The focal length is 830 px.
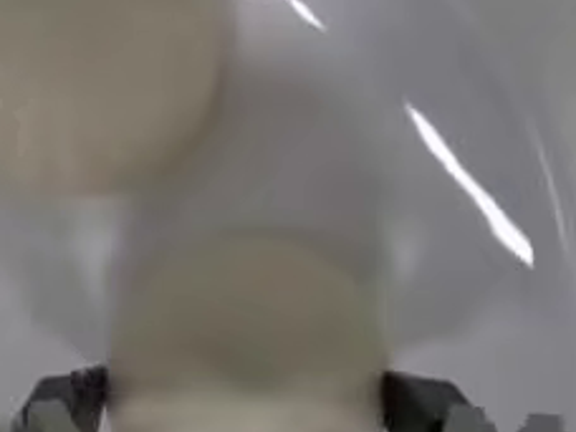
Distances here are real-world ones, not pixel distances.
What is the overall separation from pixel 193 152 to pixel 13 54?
2.38 inches

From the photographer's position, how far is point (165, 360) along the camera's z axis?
22.3 centimetres

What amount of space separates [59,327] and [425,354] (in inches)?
4.28

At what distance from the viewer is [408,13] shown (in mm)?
244

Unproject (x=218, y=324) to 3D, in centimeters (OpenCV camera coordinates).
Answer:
(-1.9, 2.9, 22.5)

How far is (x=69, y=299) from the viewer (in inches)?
9.43

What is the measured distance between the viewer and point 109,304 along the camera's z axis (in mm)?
241

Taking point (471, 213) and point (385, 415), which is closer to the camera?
point (385, 415)

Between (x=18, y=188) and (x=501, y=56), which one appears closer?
(x=18, y=188)

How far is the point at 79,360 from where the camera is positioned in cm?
23.9

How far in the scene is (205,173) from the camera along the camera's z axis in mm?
246

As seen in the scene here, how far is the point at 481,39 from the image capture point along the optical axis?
9.60 inches

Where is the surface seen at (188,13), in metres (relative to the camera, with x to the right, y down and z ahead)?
(-0.030, -0.060, 0.242)

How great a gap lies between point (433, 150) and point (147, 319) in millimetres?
98

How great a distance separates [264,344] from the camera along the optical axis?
8.81 inches

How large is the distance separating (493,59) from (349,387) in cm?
10.2

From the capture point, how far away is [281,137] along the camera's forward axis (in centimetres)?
24.9

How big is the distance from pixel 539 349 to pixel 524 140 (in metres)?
0.062

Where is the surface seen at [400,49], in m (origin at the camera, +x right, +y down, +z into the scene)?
(0.032, -0.049, 0.247)

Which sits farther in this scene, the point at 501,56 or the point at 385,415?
the point at 501,56

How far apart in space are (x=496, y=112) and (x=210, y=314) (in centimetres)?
10.2
